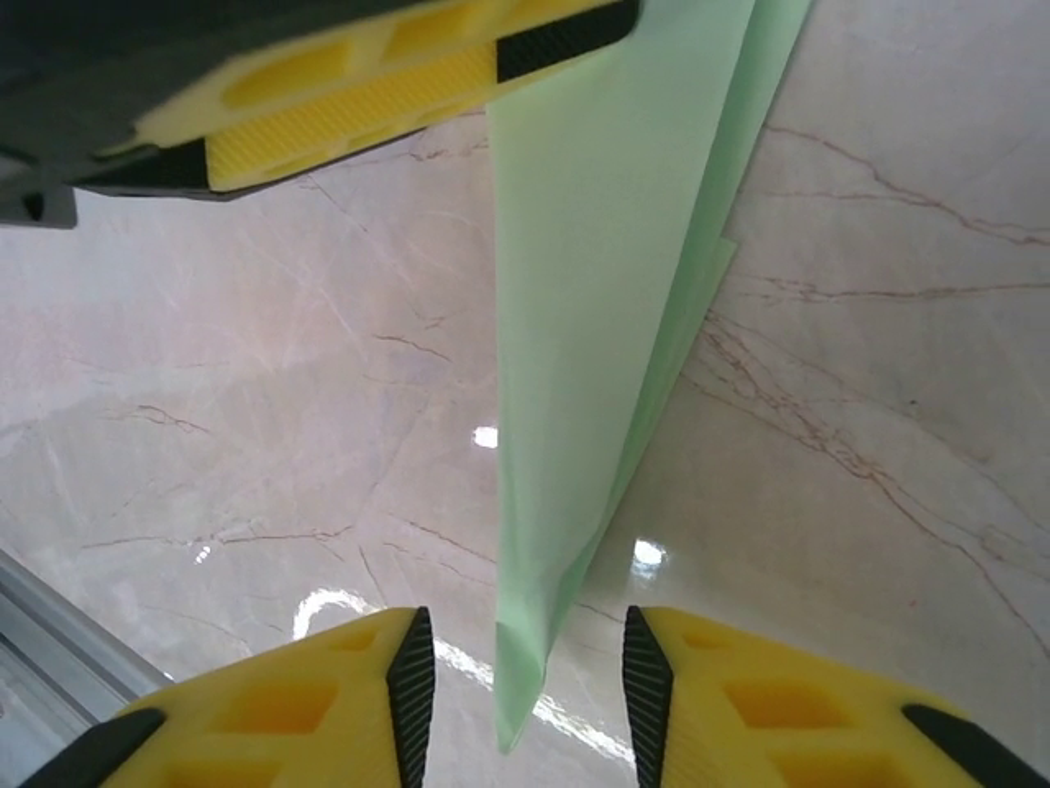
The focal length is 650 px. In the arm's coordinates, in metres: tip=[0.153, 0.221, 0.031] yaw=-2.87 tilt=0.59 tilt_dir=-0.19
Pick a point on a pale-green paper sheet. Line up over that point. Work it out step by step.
Pale-green paper sheet: at (620, 155)
Going straight down, the gripper lands at: (598, 570)
Gap right in the picture ≈ 0.004 m
Gap up in the picture ≈ 0.069 m
Picture right, in the arm's axes = (cos(yaw), sin(yaw)) = (cos(-2.87), sin(-2.87)) = (-0.963, -0.268)
Picture up, in the arm's axes = (-sin(yaw), cos(yaw)) = (0.268, -0.963)
Move = gap right × picture right + gap up × picture up = 0.004 × (-0.963, -0.268) + 0.069 × (0.268, -0.963) = (0.015, -0.068) m
New position = tip + move = (0.153, 0.221) + (0.015, -0.068) = (0.168, 0.153) m
Length of the move = √(0.015² + (-0.068)²) = 0.070 m
Lined up already (within 0.02 m)? 0.070 ≥ 0.02, so no
